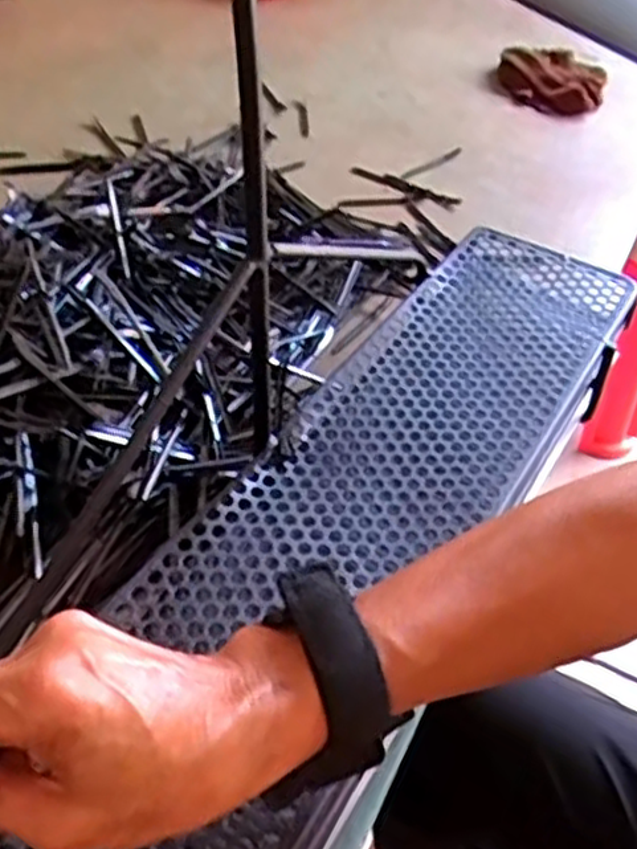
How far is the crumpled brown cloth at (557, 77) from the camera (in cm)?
110.2
